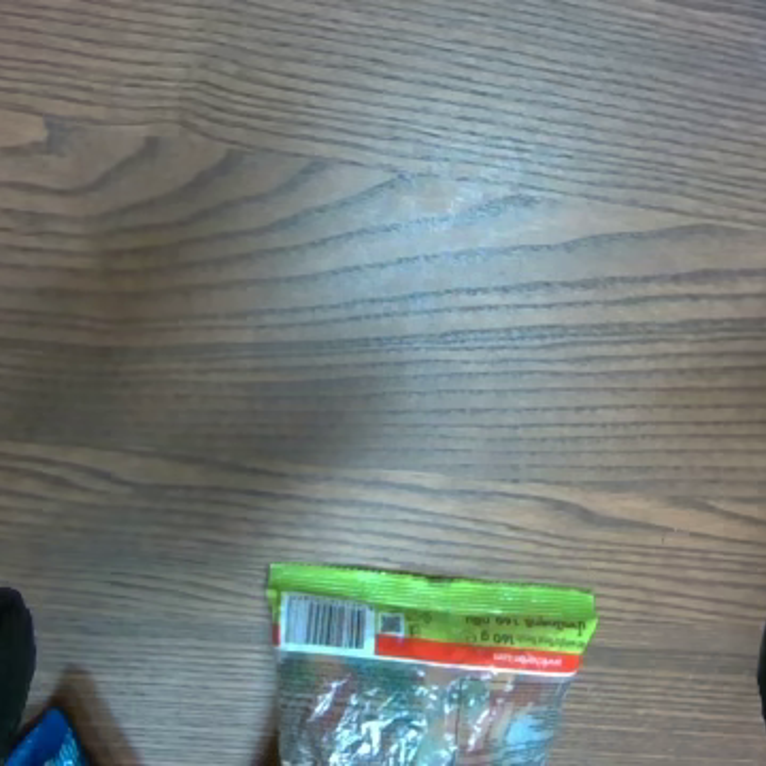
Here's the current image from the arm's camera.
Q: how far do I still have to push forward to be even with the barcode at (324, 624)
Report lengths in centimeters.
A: roughly 14.9cm
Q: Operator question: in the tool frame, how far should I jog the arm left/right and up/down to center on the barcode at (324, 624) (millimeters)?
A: 26mm to the left / 149mm down
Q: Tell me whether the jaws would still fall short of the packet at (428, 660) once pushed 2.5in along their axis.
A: yes
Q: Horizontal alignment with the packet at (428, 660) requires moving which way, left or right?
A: right
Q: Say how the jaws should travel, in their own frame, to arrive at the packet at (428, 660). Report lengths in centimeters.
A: 1.9cm to the right / 17.0cm down / 14.9cm forward
